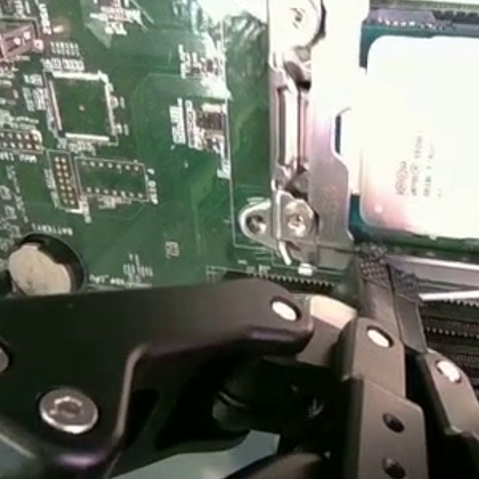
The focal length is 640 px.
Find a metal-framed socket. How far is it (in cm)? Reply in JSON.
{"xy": [297, 134], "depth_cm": 14.6}
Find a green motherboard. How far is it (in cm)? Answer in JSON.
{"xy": [74, 115], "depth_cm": 16.2}
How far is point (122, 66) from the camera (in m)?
0.15
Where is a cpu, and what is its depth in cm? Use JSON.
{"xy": [463, 138], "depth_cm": 13.7}
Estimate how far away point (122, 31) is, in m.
0.15
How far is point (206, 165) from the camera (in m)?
0.16
